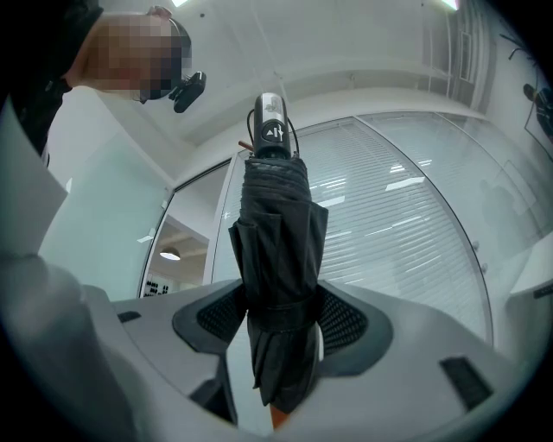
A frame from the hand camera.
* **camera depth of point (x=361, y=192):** 48.2 cm
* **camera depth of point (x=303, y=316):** 8.8 cm
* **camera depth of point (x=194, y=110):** 126.4 cm
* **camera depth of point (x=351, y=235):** 41.6 cm
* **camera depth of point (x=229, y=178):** 89.3 cm
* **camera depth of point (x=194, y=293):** 6.8 cm
